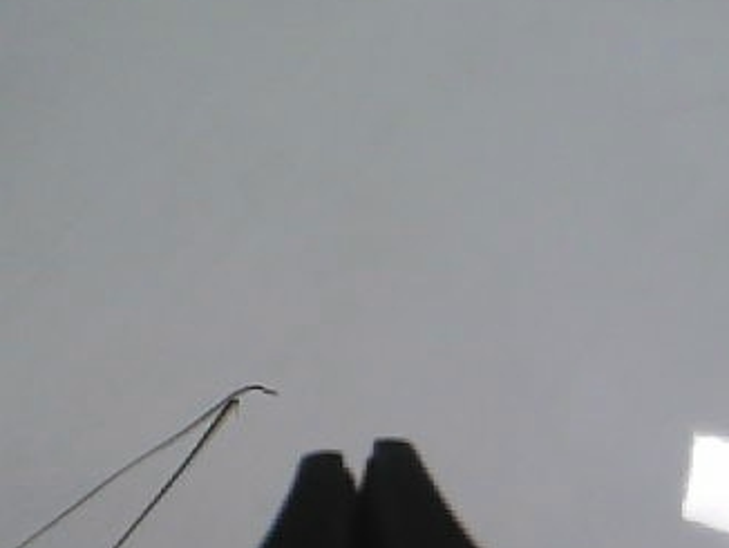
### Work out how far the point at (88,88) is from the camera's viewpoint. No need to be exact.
roughly 452 millimeters

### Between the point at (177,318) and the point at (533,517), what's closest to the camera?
the point at (533,517)

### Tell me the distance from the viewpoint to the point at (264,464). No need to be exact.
roughly 333 millimeters

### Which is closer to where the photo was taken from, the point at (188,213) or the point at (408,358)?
the point at (408,358)

